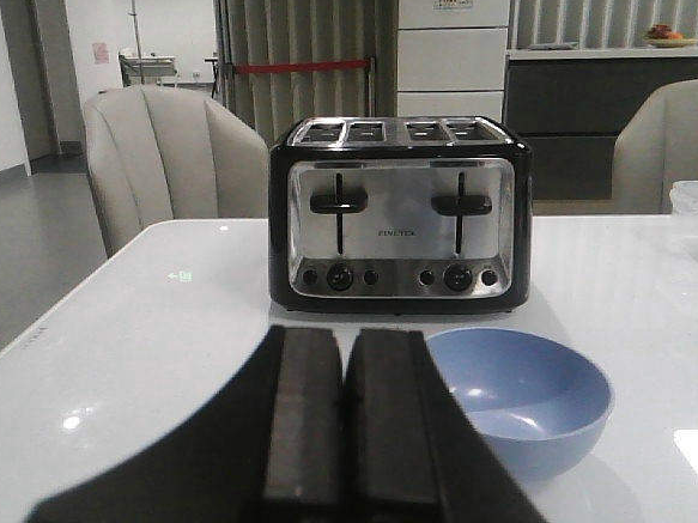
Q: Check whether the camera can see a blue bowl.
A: yes
